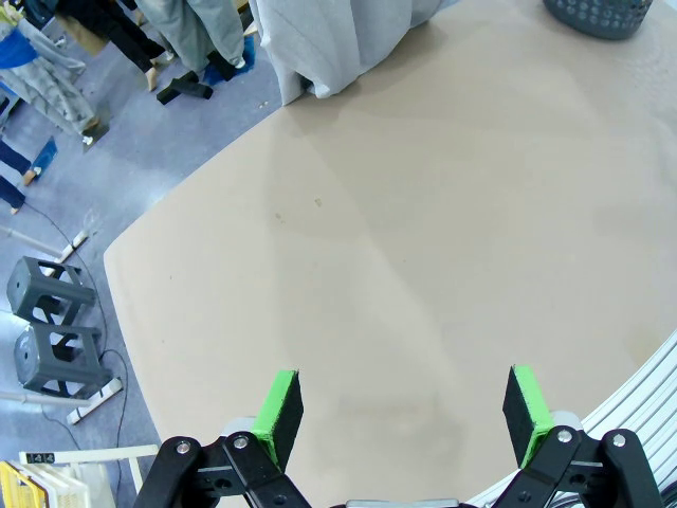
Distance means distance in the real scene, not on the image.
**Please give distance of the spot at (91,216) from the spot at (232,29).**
135.8 centimeters

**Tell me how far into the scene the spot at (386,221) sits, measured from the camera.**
46.2 centimeters

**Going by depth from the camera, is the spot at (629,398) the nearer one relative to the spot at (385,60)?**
Yes

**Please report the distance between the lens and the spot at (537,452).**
8.1 centimeters

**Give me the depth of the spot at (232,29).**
167.8 centimeters

